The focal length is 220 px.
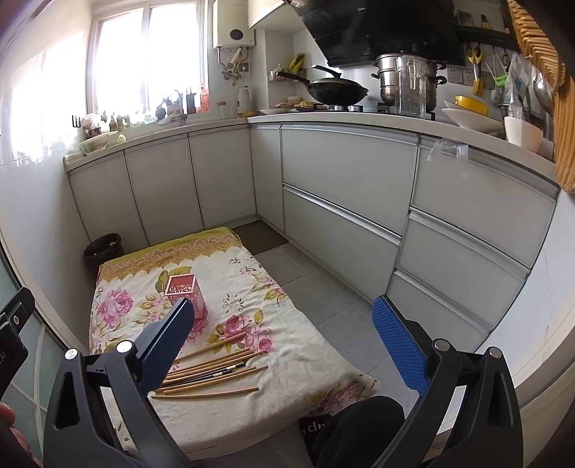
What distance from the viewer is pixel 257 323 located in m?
0.518

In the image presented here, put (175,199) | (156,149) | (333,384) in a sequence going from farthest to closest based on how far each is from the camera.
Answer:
(175,199)
(156,149)
(333,384)

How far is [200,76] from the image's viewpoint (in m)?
1.452

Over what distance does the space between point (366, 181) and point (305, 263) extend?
651 millimetres

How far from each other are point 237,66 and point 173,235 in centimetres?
147.8

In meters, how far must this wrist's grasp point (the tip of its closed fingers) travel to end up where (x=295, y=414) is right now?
0.380

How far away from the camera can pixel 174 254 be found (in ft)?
2.579

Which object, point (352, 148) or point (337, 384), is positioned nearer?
point (337, 384)

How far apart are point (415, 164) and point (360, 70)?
0.966m

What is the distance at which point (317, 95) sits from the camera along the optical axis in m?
0.945

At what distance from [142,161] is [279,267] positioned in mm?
1018

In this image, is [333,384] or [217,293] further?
[217,293]

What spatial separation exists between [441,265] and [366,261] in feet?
1.064

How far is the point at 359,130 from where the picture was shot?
64.9cm

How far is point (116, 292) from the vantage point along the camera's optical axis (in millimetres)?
583

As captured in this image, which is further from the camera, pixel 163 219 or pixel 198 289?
pixel 163 219

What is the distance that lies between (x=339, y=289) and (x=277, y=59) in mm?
1740

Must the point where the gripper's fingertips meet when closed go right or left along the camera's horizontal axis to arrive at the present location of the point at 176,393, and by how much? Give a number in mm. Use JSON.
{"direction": "left", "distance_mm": 225}

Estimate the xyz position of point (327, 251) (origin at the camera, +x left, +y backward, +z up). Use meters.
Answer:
(-0.204, -1.038, -0.063)

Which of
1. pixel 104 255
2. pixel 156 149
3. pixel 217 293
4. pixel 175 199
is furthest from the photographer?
pixel 175 199

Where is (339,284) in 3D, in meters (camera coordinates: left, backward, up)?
(-0.277, -1.075, -0.230)

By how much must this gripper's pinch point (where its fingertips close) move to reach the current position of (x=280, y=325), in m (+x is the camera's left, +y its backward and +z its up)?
(0.011, -0.380, -0.175)

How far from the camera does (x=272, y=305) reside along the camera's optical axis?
56.9 cm

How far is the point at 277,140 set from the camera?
109.2 cm

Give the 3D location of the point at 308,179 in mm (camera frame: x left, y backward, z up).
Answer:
(-112, -987, 268)

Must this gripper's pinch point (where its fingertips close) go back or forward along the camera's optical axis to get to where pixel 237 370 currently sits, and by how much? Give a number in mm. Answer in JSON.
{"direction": "forward", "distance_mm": 276}

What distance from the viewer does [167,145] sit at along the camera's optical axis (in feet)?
3.570
